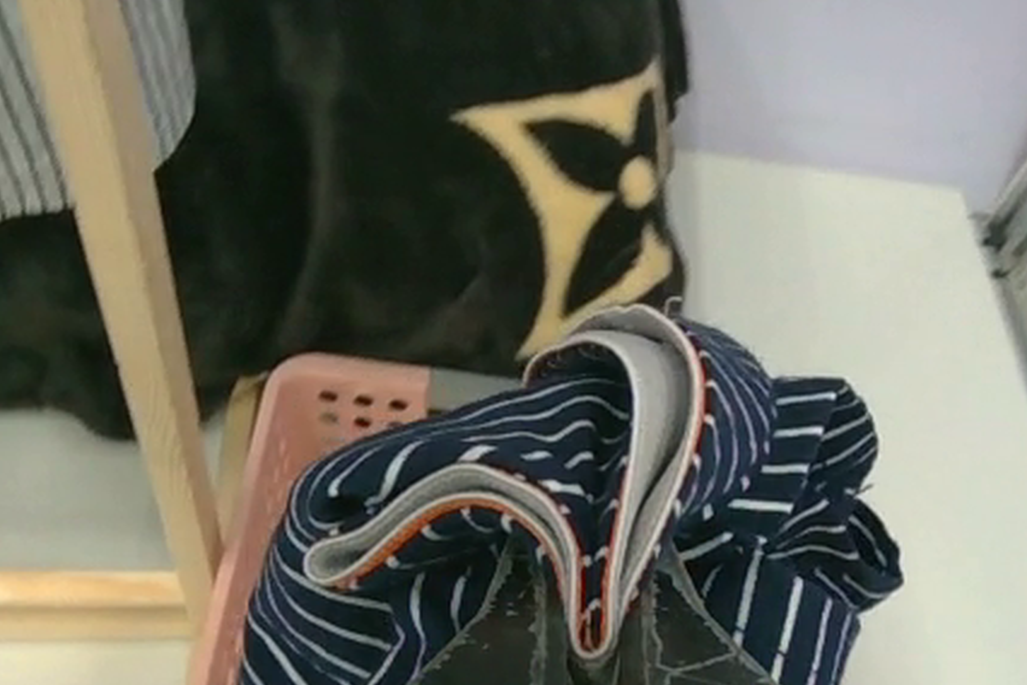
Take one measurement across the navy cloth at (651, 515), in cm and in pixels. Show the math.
Real size ≈ 8.9 cm
Opposite edges: (284, 524), (869, 510)
Apparent size = √((869 − 284)² + (524 − 510)²) = 585 px
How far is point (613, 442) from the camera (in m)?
0.136
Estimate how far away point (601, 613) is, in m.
0.106
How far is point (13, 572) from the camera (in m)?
0.394
